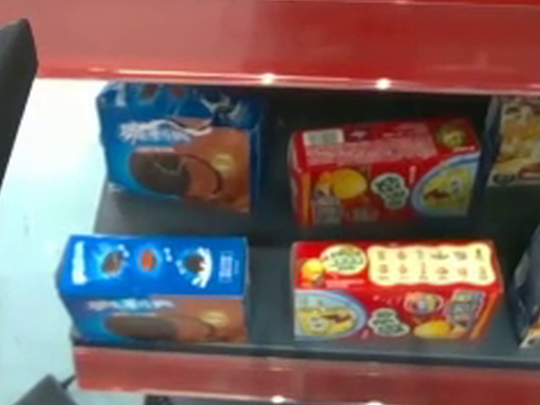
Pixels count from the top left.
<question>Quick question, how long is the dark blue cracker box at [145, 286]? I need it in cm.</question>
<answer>13.1 cm</answer>
